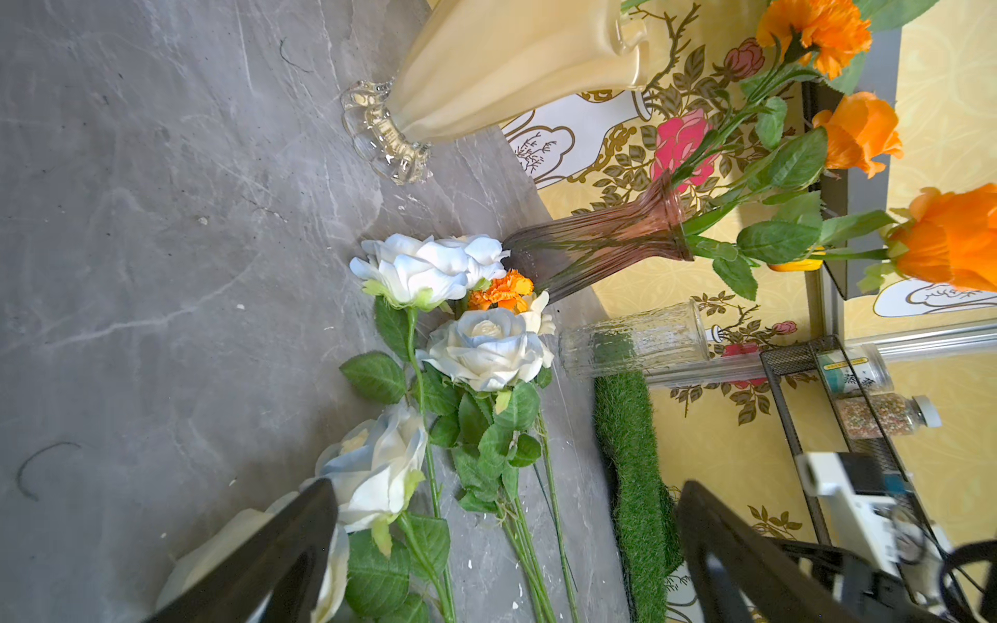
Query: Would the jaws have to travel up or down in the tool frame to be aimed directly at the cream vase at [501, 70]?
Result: Up.
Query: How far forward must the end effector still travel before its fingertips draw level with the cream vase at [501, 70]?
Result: 217 millimeters.
